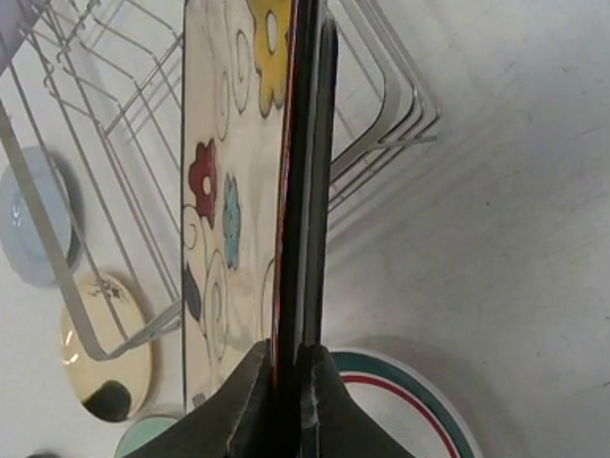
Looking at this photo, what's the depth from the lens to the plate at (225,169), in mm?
Maybe 213 millimeters.
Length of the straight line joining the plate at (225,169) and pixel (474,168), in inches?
They're about 8.6 inches apart.
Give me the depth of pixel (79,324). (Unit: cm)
Approximately 46.8 centimeters.
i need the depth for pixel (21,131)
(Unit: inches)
Close to 28.3 inches.
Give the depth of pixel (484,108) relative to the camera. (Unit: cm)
38.3 centimeters.
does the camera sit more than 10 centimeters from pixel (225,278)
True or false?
True.
